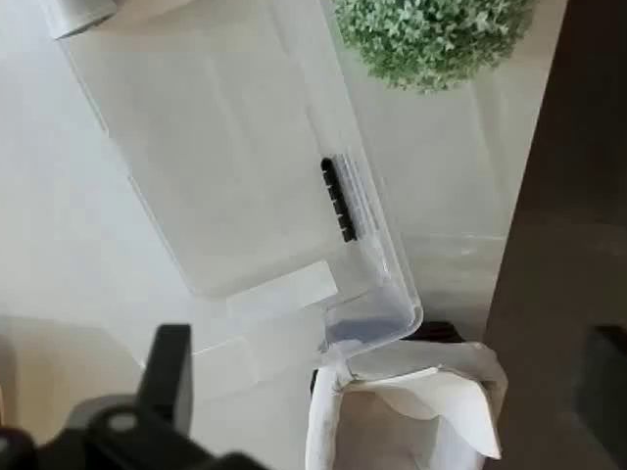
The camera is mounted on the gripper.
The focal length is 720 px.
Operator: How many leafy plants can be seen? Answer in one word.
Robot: One
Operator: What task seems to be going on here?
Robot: Possibly sorting items on a table
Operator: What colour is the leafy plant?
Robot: Green
Operator: If I'm looking through this camera, how far away is pixel (322,290) in inches?
Robot: 22.6
Operator: need distance the small dark bar at (337,201) to pixel (174,286)
(in inches)
Robot: 6.0
Operator: From the camera, how far is the small dark bar at (337,201) in inches?
Robot: 22.4
